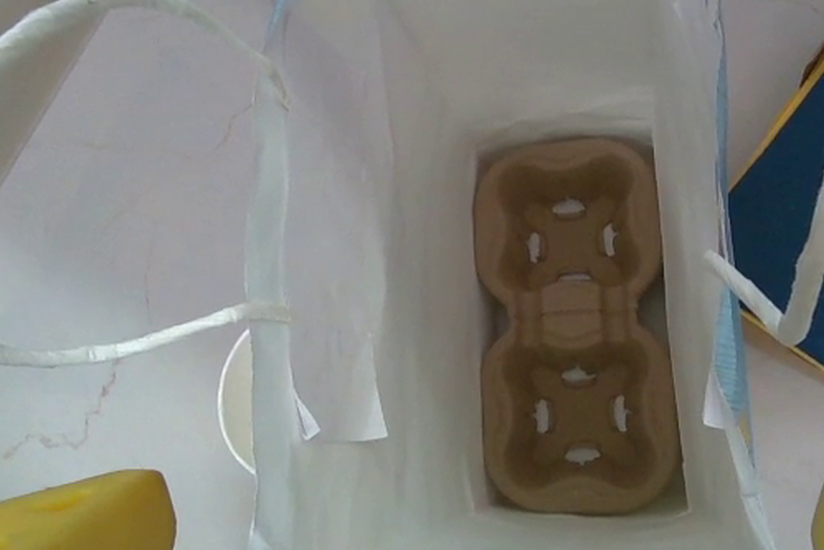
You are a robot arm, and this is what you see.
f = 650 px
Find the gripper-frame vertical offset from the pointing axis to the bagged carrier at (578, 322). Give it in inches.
down: 4.7

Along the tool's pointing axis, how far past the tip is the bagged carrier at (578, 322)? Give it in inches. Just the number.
9.8

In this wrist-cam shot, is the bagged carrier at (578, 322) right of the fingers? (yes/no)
Yes.

